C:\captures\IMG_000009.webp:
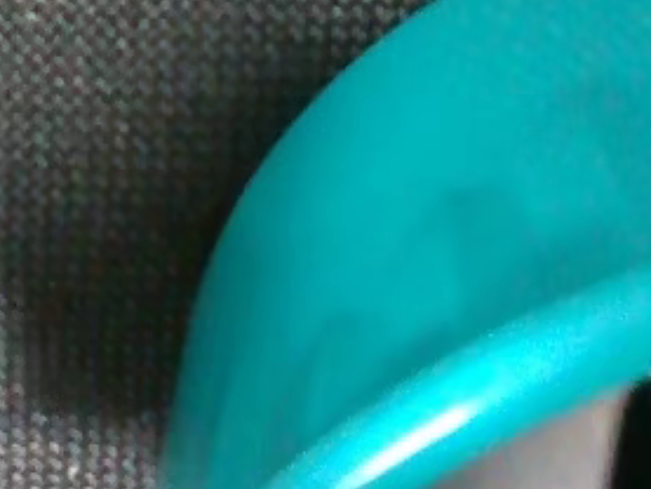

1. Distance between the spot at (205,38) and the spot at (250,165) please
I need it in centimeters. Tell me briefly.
About 1.3 centimetres, straight-line.
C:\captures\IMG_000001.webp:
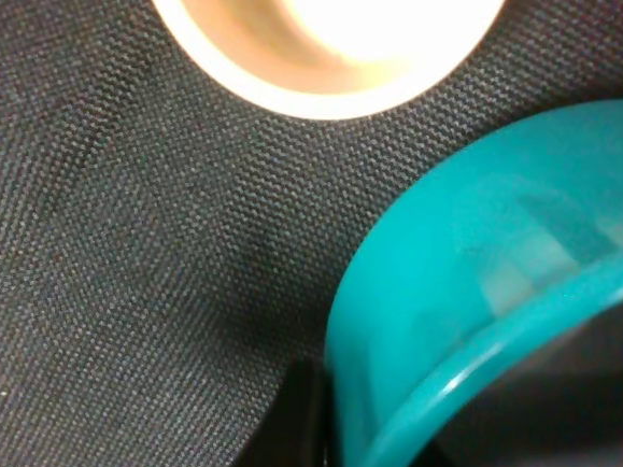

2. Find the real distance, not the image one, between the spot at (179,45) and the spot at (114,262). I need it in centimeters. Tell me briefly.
Approximately 5.3 centimetres.
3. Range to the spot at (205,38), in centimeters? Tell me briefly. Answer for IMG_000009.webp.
Approximately 12.3 centimetres.
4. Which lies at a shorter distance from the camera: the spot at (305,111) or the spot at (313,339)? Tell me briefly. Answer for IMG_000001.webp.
The spot at (305,111), by the look of it.
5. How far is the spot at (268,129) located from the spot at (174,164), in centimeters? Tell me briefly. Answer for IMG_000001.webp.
Approximately 2.3 centimetres.
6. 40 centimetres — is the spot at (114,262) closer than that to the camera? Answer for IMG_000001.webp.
yes
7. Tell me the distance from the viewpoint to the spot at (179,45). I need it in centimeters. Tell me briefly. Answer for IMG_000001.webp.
I'd say 13.7 centimetres.
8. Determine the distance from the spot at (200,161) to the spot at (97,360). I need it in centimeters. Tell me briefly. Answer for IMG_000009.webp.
I'd say 2.4 centimetres.
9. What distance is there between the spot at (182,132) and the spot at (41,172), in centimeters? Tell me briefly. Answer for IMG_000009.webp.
Around 1.4 centimetres.
